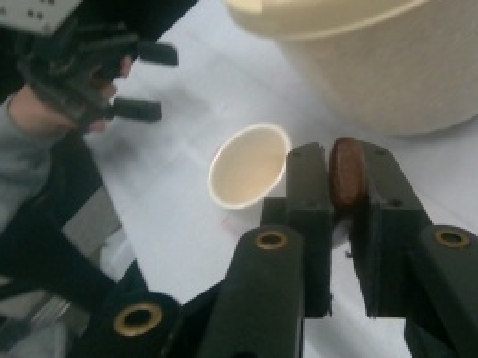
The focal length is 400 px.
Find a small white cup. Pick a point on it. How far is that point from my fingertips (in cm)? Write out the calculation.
Where the fingertips would meet: pixel (331, 183), depth ~ 11.2 cm
Small white cup: pixel (248, 165), depth ~ 28.9 cm
Ahead = object depth - fingertip depth = 28.9 - 11.2 = 17.7 cm
Right of the fingertips ~ -4.6 cm
Down from the fingertips ~ 0.0 cm
Distance = sqrt(ahead**2 + right**2 + down**2) = sqrt(17.7**2 + (-4.6)**2 + 0.0**2) = 18.3 cm
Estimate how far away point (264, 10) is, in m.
0.194
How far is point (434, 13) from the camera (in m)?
0.185
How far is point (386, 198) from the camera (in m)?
0.083
